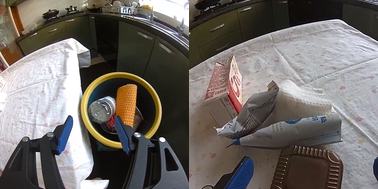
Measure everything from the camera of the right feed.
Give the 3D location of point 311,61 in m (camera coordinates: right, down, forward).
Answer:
(0.054, -0.067, 0.293)

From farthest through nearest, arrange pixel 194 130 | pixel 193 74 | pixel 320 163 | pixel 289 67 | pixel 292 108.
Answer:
pixel 193 74 > pixel 289 67 > pixel 194 130 > pixel 292 108 > pixel 320 163

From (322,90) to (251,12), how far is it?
56.76 inches

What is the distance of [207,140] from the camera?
0.614ft

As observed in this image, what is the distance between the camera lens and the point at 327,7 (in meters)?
0.929

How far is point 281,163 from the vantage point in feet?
0.400

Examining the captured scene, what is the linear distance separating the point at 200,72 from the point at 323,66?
281 mm

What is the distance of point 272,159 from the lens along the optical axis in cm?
15.4

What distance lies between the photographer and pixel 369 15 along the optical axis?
70.4 centimetres

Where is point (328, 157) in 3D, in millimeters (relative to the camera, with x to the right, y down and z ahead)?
(39, 56, 118)

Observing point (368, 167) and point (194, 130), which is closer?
point (368, 167)

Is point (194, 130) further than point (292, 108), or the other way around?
point (194, 130)

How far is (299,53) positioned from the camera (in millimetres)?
326

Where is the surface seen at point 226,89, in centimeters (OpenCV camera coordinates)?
(-7.2, -0.8, 17.7)

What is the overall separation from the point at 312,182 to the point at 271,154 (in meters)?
0.067

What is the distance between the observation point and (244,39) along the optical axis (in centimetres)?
143.2

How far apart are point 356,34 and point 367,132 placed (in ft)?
1.182

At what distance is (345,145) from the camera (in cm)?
15.1

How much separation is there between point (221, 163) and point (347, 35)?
0.438 m

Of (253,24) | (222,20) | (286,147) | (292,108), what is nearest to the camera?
(286,147)

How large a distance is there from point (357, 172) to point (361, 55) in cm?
26.7

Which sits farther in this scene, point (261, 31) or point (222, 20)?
point (261, 31)

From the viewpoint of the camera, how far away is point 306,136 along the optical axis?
141 millimetres
